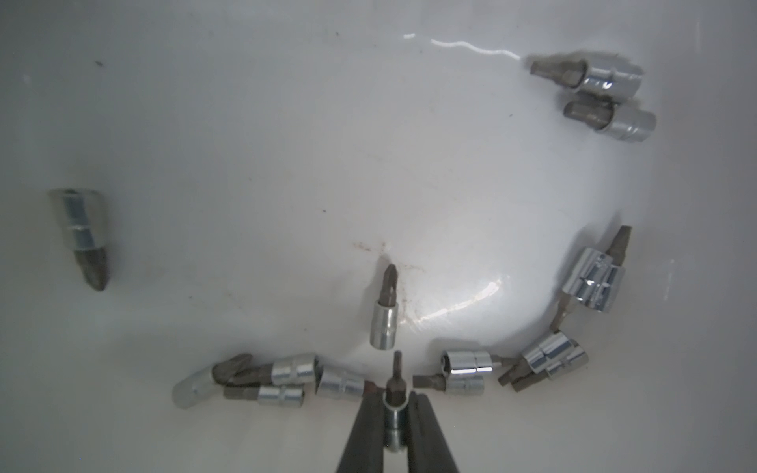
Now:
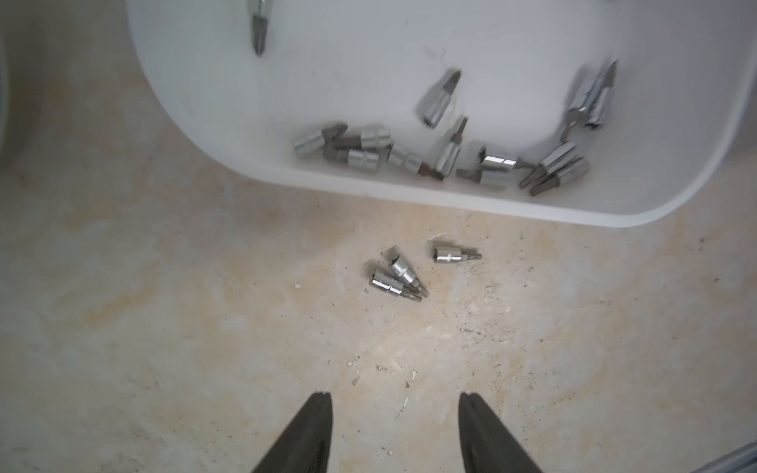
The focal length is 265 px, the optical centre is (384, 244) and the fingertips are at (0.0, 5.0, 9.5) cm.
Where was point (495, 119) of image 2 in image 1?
[460, 309]
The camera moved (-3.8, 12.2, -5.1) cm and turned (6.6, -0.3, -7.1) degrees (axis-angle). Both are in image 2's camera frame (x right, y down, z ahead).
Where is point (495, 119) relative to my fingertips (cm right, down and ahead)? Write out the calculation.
Match in image 1: (460, 309)
Lens distortion: small
Without the rotation = (460, 309) rotated by (-6.6, 0.3, 7.1) degrees = (454, 352)
Shift in y = 352 − 119 = 233 px
Pixels from centre = 352 − 244 = 108 px
Depth = (focal length × move down − pixels from centre × move ahead) / shift = (265 × 12.2 − 108 × (-5.1)) / 233 = (3233 − (-550.8)) / 233 = 3783.8 / 233 = 16.2 cm
Right of the camera ≈ 6.8 cm
Down from the camera ≈ -7.2 cm
From the fingertips = (right, down, depth) − fingertips = (6.8, -7.2, 16.2) − (0.0, 5.0, 9.5) = (6.8, -12.2, 6.7) cm
Between the fingers? no
